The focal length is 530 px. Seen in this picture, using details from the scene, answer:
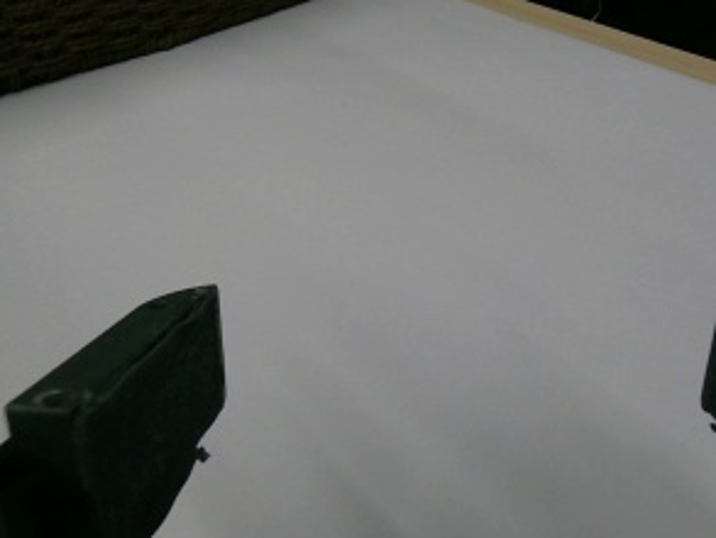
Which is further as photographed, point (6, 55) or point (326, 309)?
point (6, 55)

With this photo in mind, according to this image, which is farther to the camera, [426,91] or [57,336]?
[426,91]

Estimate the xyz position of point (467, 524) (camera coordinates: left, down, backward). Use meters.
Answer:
(-0.035, 0.080, -0.164)

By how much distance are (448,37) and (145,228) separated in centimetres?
28.1

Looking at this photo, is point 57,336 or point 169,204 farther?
point 169,204

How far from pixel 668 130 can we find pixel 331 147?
20.9cm

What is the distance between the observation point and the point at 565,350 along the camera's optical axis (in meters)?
0.206

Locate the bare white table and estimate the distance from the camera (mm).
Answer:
(443, 194), 278 mm

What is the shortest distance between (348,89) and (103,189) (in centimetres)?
16.6

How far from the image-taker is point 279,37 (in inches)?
16.71

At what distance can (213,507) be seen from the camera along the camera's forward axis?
0.571ft

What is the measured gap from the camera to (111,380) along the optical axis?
2.54 inches

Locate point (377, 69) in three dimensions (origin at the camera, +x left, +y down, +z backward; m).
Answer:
(-0.015, -0.143, -0.381)

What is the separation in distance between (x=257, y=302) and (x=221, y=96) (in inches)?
7.33

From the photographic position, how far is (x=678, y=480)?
0.167 metres

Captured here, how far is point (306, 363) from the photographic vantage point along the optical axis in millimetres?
210

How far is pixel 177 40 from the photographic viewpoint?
41.1cm

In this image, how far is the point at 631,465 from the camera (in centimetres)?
17.2
